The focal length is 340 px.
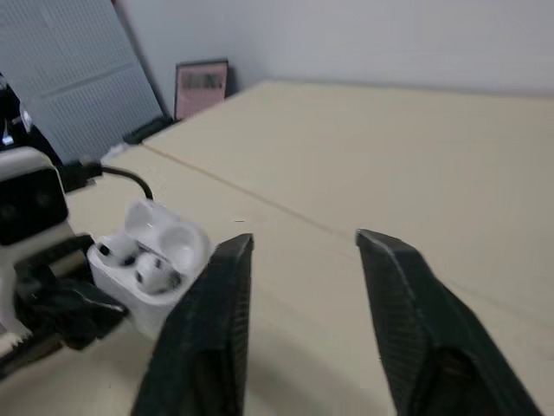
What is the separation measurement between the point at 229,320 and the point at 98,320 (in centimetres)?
13.2

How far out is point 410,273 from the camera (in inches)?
2.75

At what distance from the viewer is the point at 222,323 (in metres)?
0.061

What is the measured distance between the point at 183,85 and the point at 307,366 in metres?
1.149

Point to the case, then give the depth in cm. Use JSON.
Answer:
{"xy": [154, 310], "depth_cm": 13.7}

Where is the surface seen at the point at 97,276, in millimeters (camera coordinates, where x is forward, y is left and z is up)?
(169, 92, -33)

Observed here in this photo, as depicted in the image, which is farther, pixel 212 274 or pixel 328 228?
pixel 328 228

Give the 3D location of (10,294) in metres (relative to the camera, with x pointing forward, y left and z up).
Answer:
(0.180, 0.144, -0.045)

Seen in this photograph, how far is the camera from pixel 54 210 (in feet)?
0.629

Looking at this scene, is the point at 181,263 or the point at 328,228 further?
the point at 328,228

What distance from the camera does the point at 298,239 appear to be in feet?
1.147

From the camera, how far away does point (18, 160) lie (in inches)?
6.99

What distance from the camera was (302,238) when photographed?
1.147 feet

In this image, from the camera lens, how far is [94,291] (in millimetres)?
165

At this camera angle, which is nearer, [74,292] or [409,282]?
[409,282]

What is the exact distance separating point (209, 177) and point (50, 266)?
33.9 centimetres

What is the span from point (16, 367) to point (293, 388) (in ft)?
0.505

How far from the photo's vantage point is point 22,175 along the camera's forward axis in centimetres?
17.8
